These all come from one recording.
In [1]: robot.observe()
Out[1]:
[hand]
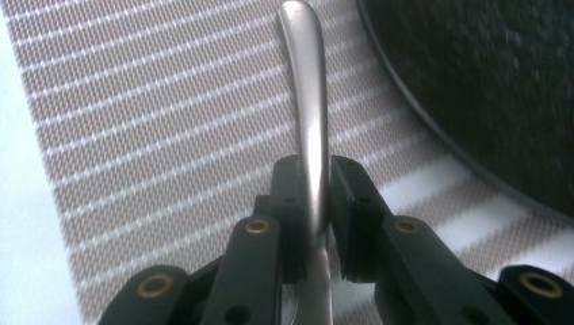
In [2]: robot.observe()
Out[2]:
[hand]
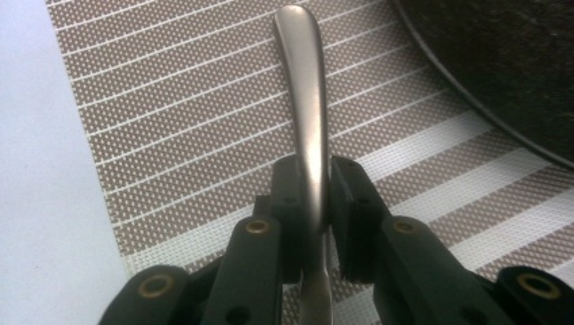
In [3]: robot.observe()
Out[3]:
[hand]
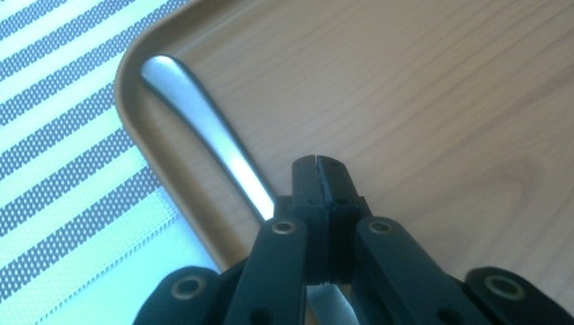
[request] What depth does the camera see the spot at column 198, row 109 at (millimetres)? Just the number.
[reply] 123
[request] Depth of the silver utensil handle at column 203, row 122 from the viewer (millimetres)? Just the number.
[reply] 122
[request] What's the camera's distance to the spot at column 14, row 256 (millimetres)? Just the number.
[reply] 115
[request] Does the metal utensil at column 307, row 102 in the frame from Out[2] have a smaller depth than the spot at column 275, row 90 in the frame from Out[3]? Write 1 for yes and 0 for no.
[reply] 1
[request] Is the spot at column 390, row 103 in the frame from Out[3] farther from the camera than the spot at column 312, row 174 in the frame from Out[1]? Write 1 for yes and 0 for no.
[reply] 1
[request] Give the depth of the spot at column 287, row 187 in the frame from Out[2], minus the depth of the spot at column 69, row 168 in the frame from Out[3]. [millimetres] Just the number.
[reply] -41
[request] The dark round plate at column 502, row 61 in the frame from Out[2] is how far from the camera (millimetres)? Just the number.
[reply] 115
